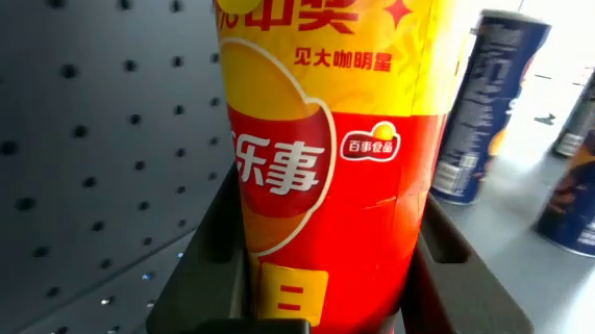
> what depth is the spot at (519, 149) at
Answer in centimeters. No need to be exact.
Approximately 64 cm.
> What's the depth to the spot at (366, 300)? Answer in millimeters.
Approximately 82 mm.
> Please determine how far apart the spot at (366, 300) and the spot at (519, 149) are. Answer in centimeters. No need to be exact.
Approximately 69 cm.
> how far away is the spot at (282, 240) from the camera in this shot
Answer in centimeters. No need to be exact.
Approximately 8 cm.
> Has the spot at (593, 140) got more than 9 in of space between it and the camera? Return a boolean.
True
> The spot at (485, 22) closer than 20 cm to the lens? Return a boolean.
False
